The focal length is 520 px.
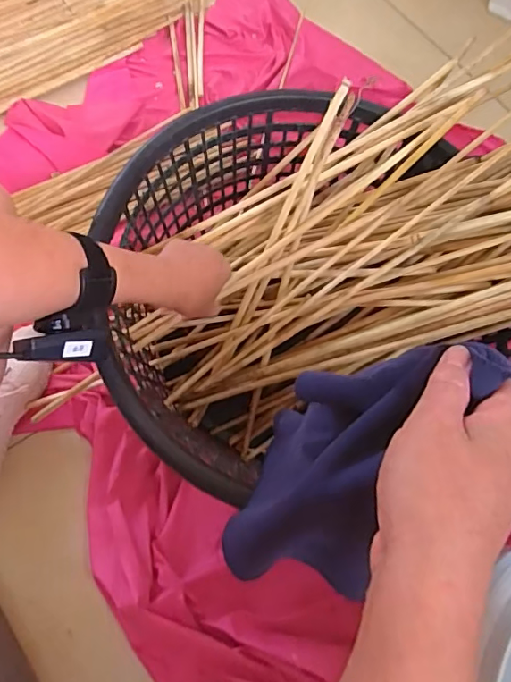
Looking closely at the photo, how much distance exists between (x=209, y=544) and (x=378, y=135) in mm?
543

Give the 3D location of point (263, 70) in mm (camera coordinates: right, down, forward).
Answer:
(16, -514, 904)

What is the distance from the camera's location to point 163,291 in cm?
45.5

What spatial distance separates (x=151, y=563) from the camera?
0.664 m

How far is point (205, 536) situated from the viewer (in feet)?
2.245

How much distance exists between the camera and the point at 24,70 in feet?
2.871

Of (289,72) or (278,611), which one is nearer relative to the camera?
(278,611)

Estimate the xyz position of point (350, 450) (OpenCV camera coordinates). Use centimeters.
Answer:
(5.1, 5.7, 29.6)

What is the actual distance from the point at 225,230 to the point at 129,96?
448 millimetres

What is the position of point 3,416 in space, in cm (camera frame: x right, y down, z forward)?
(-31.3, 8.8, 65.7)

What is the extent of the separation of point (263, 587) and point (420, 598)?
49.6cm

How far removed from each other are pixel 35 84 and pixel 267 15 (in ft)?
1.536

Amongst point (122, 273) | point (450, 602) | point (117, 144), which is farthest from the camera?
point (117, 144)

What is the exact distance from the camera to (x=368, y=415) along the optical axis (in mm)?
295

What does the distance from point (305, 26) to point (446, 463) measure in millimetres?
955

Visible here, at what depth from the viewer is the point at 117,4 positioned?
949 millimetres

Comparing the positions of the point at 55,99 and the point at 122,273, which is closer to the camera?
the point at 122,273

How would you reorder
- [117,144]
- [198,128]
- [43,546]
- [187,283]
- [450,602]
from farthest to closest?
[117,144], [43,546], [198,128], [187,283], [450,602]

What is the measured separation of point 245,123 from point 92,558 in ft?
1.862

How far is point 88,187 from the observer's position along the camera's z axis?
0.806 m

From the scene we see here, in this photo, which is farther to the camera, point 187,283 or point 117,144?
point 117,144

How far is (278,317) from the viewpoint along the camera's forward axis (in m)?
0.616

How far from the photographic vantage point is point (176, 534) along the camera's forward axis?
680 millimetres
